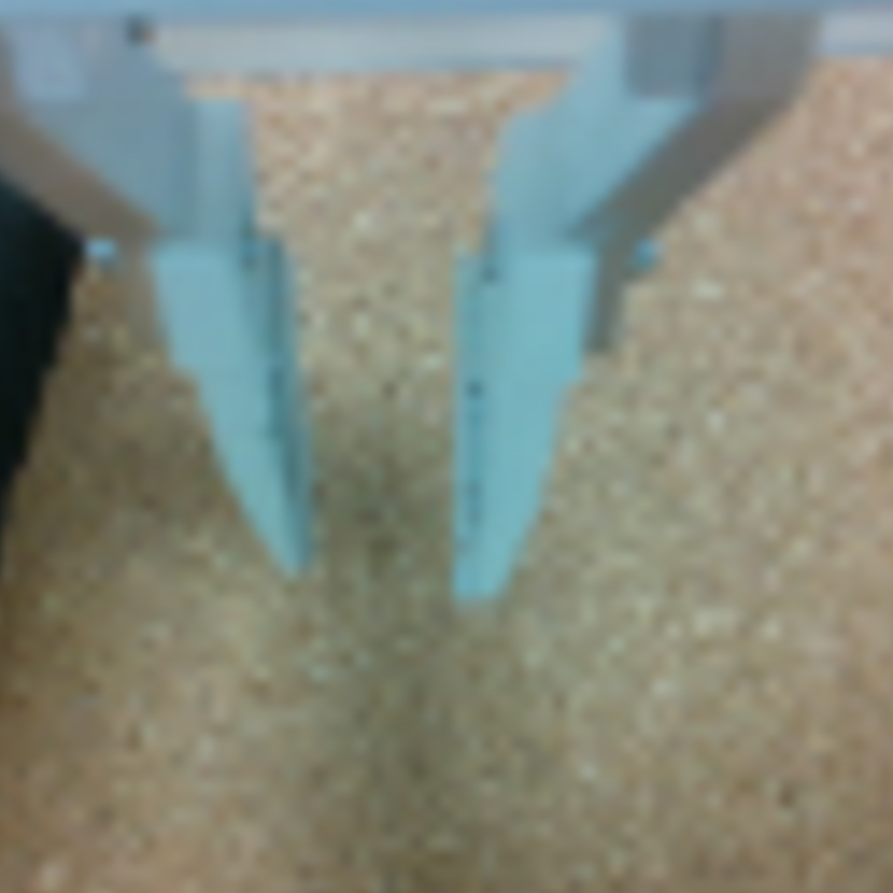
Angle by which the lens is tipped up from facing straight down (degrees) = 38
